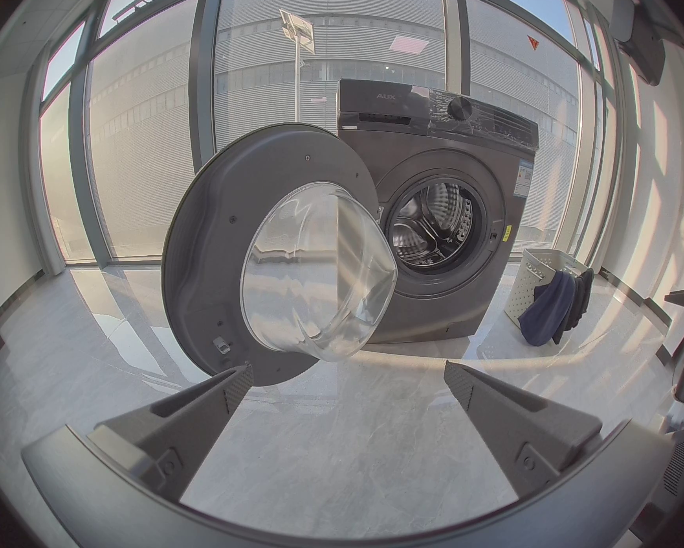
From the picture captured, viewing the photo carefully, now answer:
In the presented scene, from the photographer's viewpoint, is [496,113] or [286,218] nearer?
[286,218]

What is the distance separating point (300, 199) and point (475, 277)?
0.63 meters

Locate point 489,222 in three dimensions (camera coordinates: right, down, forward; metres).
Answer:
(0.441, -0.152, 0.519)

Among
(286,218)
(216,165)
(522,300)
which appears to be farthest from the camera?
(522,300)

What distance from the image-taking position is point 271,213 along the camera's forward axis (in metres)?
0.23

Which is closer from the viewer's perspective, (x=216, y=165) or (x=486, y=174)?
(x=216, y=165)

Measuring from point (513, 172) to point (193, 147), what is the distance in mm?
1455

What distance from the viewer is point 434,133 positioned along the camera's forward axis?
1.294 feet

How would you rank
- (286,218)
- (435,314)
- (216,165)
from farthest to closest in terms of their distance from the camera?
(435,314) → (286,218) → (216,165)

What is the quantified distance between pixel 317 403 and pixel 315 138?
673mm

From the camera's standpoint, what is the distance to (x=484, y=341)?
0.76 m

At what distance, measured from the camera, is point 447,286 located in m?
0.63

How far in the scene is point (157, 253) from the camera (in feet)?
4.25

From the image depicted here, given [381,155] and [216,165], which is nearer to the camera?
[216,165]

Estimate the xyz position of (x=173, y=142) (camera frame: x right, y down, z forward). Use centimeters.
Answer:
(-106.1, -81.0, 90.6)

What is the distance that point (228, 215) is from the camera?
19.3 cm

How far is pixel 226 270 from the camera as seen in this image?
212 millimetres

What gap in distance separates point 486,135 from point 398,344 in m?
0.76

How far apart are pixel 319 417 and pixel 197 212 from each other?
609mm

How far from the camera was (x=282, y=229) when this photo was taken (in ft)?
0.79

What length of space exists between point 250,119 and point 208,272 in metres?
1.23

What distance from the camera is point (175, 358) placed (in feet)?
2.16

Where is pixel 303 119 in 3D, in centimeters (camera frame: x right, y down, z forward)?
(-22.2, -87.1, 96.5)
